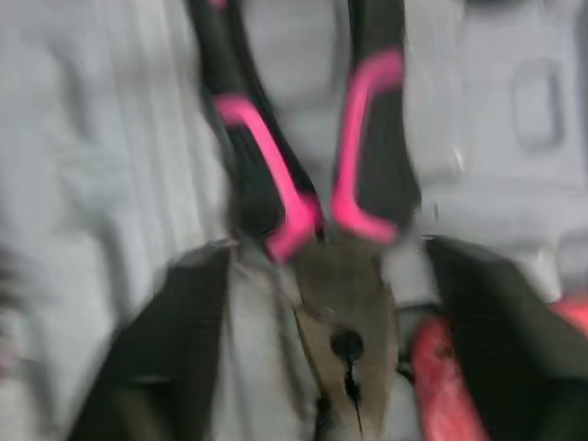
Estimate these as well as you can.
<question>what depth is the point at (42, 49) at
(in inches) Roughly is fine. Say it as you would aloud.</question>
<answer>Five inches</answer>
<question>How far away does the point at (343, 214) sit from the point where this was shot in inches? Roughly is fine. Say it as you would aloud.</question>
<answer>Four inches</answer>
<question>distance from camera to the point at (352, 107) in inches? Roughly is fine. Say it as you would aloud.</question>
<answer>Four inches</answer>
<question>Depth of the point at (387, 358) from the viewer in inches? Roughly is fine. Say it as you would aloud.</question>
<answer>Four inches</answer>
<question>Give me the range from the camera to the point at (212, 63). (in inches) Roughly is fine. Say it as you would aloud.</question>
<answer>Four inches</answer>
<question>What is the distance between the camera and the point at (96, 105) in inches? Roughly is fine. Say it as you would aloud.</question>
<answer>Five inches</answer>
